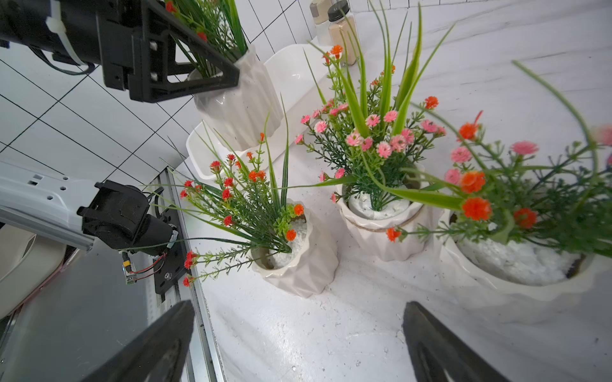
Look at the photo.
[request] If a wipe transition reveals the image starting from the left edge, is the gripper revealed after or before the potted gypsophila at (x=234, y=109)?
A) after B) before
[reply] A) after
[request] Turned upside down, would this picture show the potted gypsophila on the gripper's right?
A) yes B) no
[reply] A) yes
